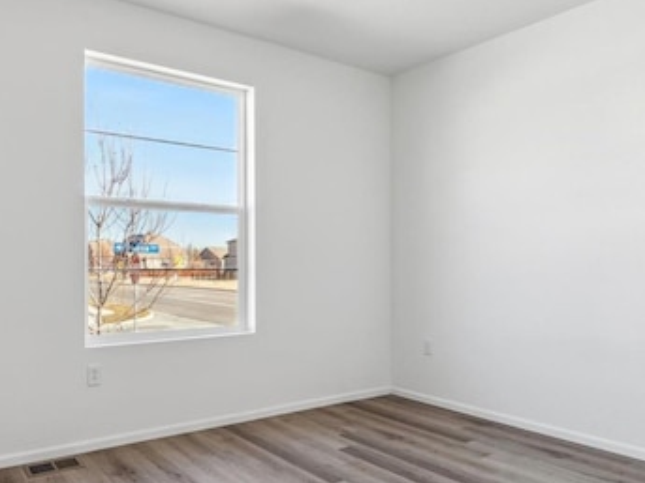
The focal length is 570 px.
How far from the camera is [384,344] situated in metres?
4.77

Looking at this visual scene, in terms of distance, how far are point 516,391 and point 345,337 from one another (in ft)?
4.31

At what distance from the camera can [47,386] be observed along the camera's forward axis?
305 cm

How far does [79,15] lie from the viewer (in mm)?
3233

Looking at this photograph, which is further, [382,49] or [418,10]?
[382,49]

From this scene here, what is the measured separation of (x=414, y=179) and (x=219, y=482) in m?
2.81

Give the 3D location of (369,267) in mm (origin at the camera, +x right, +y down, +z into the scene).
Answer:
(377, 217, 4678)

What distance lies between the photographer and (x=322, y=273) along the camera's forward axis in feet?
14.3

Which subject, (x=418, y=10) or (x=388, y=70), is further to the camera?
(x=388, y=70)

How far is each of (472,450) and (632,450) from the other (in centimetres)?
87

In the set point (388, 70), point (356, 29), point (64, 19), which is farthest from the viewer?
point (388, 70)

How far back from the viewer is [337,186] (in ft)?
14.7

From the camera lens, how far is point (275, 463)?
9.98 feet

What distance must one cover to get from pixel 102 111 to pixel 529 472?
314 cm

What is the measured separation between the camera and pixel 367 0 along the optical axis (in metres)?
3.46

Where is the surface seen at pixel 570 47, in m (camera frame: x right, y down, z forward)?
(1.53, -1.20, 3.62)

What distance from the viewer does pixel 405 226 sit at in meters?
4.70

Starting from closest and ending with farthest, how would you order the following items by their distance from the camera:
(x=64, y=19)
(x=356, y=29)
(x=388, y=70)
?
1. (x=64, y=19)
2. (x=356, y=29)
3. (x=388, y=70)

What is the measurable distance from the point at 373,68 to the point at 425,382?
8.36ft

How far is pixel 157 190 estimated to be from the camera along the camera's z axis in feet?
11.8

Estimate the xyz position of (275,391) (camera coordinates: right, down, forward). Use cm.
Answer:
(-34, 108, 404)

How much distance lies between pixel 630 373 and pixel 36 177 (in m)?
3.49
